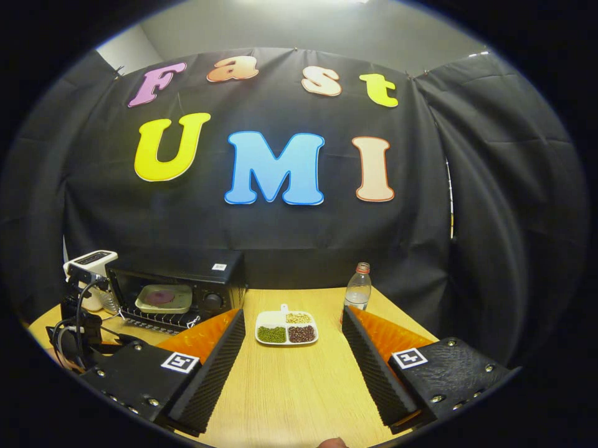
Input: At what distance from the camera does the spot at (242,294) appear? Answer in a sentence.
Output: I'd estimate 534 mm.
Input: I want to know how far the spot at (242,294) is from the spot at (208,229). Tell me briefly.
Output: Looks like 278 mm.
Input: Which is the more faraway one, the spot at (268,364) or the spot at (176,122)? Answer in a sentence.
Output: The spot at (176,122) sits farther back.
